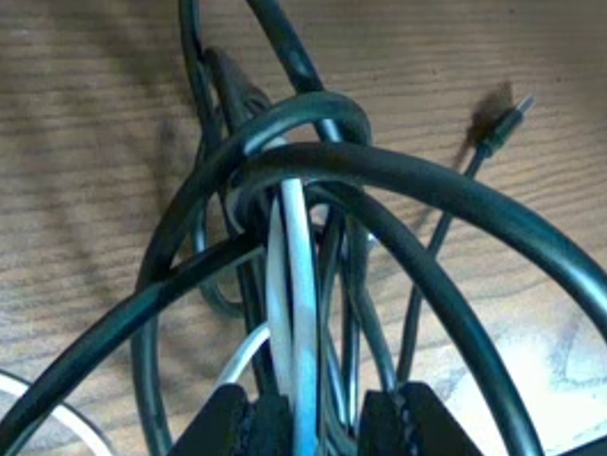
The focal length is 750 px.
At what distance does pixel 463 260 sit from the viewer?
0.306m

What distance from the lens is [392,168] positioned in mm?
92

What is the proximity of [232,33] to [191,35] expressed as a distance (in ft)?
0.054

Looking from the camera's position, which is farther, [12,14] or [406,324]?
[406,324]

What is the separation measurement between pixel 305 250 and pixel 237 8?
0.139 m

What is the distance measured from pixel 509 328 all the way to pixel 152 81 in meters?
0.199

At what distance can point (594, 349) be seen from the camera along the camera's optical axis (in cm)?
37.8

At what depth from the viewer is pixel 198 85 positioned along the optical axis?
0.216 meters

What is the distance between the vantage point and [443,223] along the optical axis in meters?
0.293

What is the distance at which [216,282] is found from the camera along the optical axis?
0.229 m

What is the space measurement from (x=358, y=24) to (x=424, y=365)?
0.438 feet

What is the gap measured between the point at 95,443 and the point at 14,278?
2.03 inches

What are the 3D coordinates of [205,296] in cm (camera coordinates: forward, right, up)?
(22.8, -3.0, -2.0)

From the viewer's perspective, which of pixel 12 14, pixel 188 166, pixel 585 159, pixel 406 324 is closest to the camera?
pixel 12 14

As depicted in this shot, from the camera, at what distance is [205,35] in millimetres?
219

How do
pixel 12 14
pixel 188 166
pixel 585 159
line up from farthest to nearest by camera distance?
pixel 585 159 > pixel 188 166 > pixel 12 14

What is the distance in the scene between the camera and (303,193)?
0.109 metres

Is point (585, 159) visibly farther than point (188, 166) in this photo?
Yes

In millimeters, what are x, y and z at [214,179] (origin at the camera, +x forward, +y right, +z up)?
(117, -14, 8)

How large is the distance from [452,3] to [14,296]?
0.643 ft

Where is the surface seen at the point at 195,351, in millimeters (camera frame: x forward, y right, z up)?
(227, -32, -36)

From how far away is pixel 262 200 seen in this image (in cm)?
11.1
